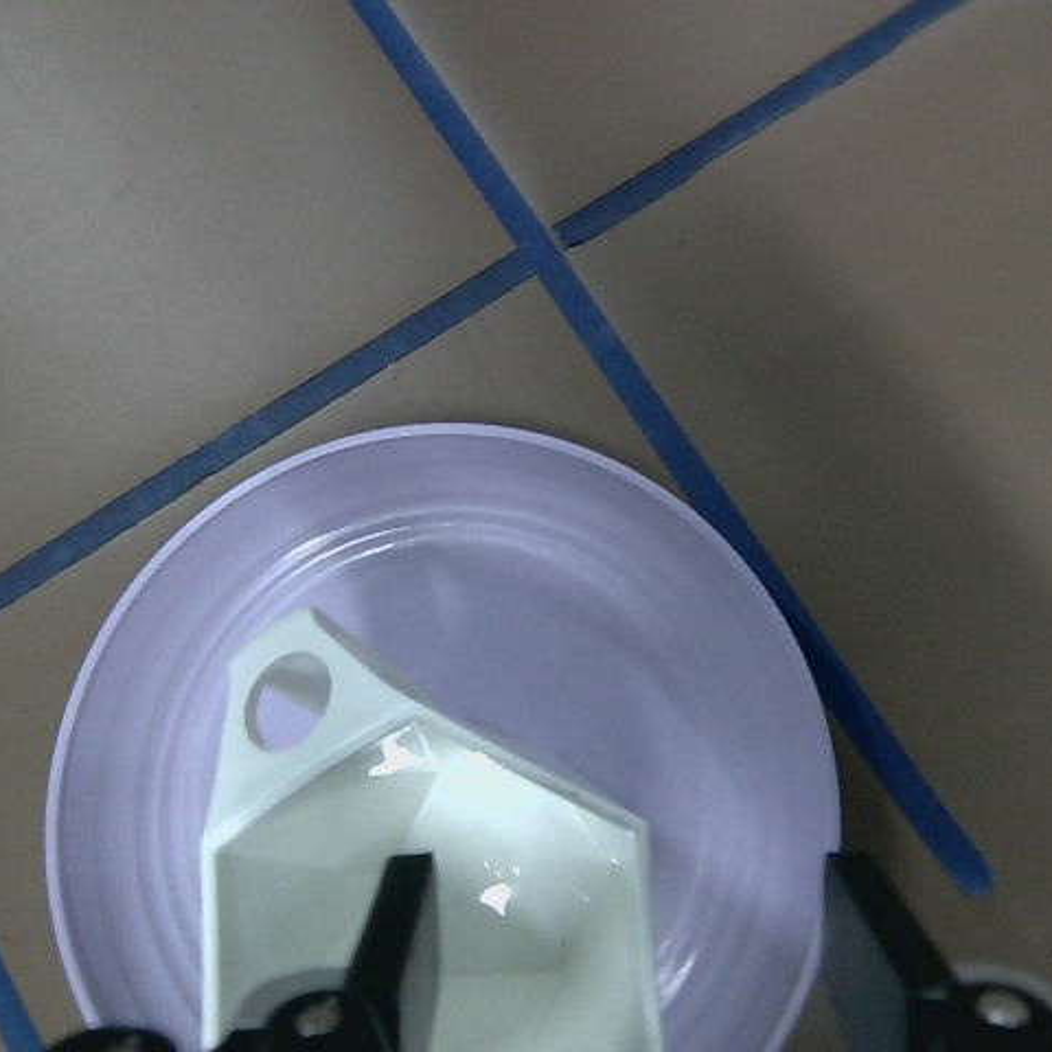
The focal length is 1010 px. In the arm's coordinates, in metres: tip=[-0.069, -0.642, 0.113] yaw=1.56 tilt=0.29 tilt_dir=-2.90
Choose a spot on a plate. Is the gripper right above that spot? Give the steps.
Plate: at (557, 601)
Spot straight below the gripper: (639, 868)
Offset right in the picture ≈ -0.022 m
Offset up in the picture ≈ 0.058 m
Picture right, in the arm's axes = (cos(yaw), sin(yaw)) = (cos(1.56), sin(1.56)) = (0.011, 1.000)
Picture up, in the arm's axes = (-sin(yaw), cos(yaw)) = (-1.000, 0.011)
Move = offset right × picture right + offset up × picture up = -0.022 × (0.011, 1.000) + 0.058 × (-1.000, 0.011) = (-0.058, -0.021) m
Goal = tip + move = (-0.069, -0.642) + (-0.058, -0.021) = (-0.127, -0.663) m
Distance to move = √((-0.058)² + (-0.021)²) = 0.062 m
Lined up (within 0.02 m)? 0.062 ≥ 0.02, so no
